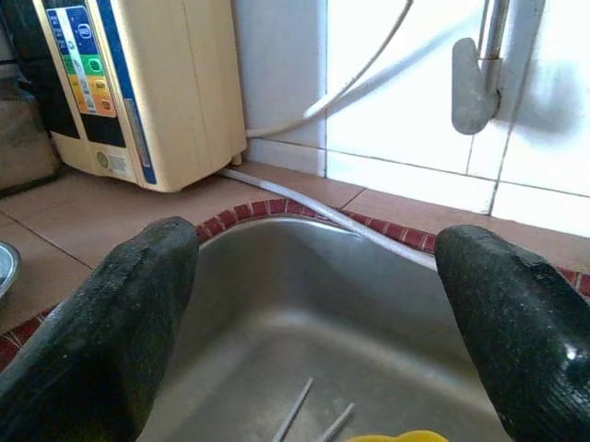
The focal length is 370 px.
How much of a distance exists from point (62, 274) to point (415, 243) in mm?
310

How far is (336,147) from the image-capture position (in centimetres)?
43.8

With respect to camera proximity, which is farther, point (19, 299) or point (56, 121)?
point (56, 121)

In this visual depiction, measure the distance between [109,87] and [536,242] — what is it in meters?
0.427

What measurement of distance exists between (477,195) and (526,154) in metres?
0.058

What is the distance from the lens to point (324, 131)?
438 mm

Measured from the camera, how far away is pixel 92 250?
0.341 metres

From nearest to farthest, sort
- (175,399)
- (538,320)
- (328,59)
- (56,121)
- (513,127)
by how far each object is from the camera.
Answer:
(538,320) → (513,127) → (175,399) → (328,59) → (56,121)

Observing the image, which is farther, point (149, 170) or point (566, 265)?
point (149, 170)

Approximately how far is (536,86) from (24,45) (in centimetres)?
52.6

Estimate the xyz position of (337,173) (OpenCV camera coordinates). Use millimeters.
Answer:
(54, -49, 451)

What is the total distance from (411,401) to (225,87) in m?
0.396

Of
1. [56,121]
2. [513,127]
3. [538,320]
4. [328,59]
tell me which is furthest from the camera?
[56,121]

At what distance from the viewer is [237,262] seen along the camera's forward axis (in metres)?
0.402

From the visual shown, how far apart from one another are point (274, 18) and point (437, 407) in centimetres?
44.6

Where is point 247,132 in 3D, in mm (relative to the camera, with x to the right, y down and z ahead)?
(-63, -111, 499)

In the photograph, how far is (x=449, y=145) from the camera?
1.190 feet

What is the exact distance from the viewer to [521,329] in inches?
2.52

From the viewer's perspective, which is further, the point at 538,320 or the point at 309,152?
the point at 309,152

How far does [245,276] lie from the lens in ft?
1.361

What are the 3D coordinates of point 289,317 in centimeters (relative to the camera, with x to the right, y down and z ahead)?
(-0.5, 12.4, 43.3)

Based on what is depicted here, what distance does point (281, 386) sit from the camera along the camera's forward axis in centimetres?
38.6

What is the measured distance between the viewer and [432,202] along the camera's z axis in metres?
0.393
